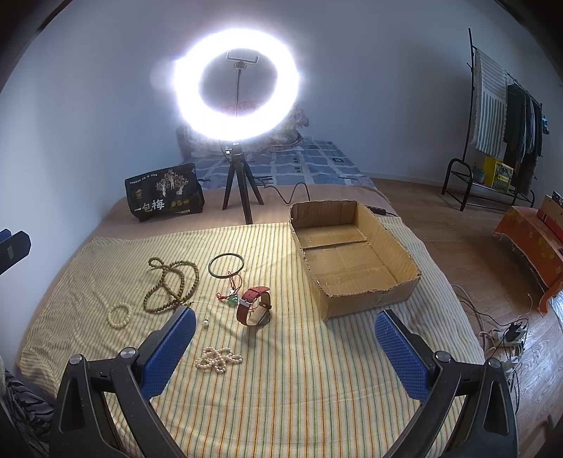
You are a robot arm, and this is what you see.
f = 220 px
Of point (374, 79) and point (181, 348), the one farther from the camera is point (374, 79).
